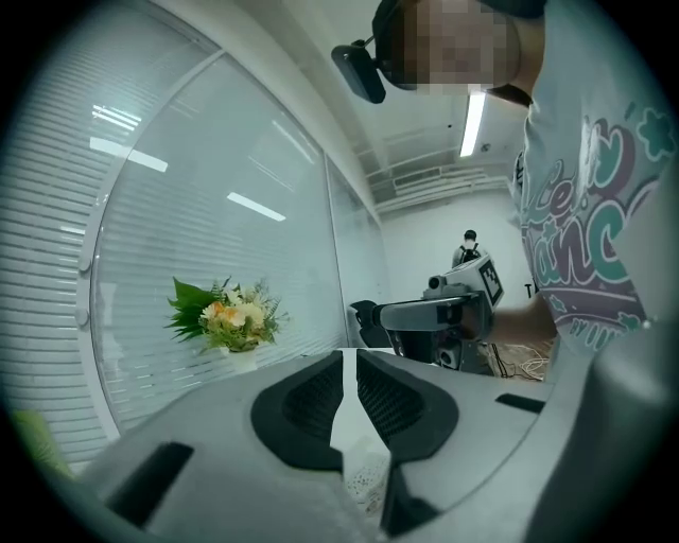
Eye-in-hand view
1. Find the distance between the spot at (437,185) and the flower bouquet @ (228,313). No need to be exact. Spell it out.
three hundred forty-one centimetres
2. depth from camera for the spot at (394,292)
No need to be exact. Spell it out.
three hundred two centimetres
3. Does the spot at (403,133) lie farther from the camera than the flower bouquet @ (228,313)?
yes
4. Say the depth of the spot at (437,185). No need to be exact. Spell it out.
two hundred fifty centimetres
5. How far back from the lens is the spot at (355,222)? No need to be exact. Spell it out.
one hundred sixty-eight centimetres
